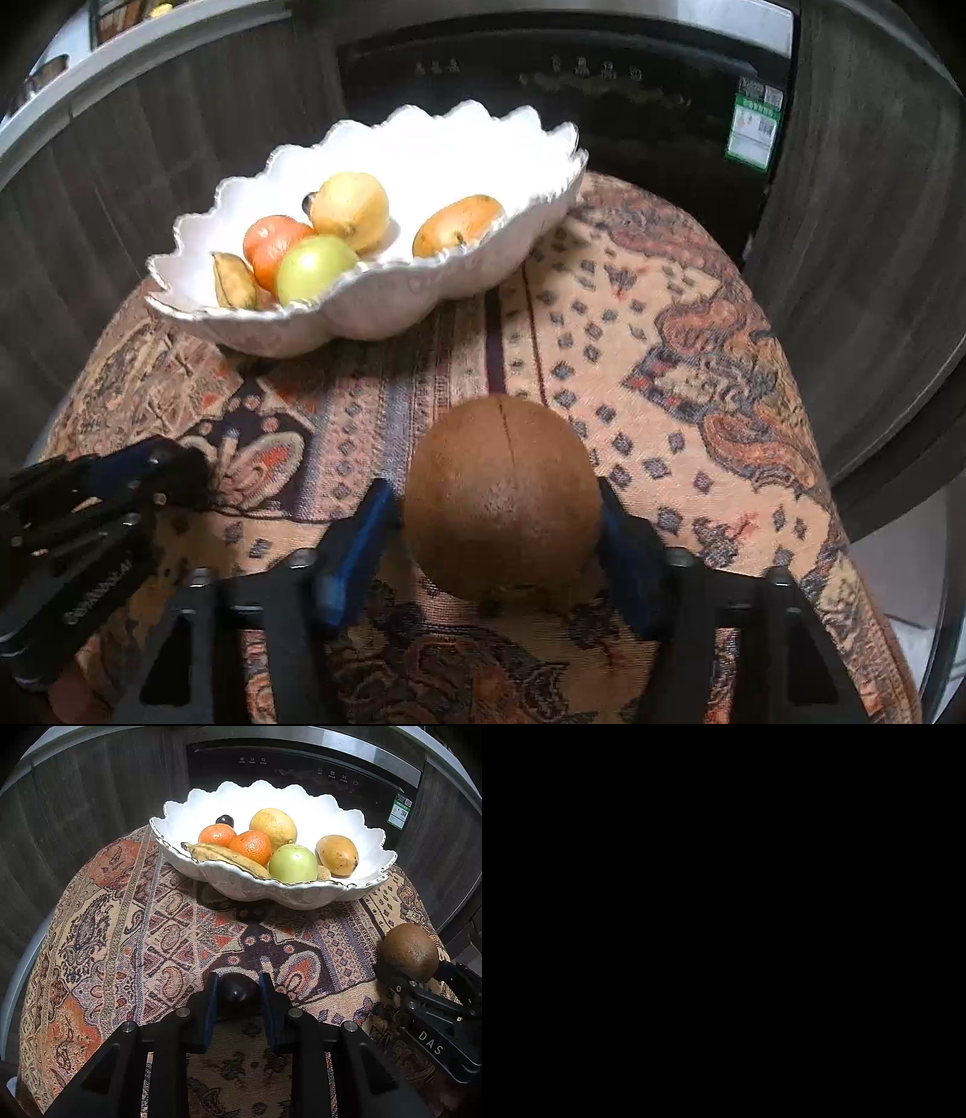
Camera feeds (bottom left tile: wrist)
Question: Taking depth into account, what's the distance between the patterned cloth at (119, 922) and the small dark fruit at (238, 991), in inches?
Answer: 5.8 in

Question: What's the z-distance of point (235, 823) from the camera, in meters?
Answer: 0.252 m

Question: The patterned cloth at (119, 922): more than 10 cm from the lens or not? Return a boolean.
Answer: True

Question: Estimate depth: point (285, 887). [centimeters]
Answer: 11.0 cm

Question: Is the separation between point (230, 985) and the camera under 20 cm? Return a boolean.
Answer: True

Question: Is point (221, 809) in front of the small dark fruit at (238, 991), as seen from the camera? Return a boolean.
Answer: False

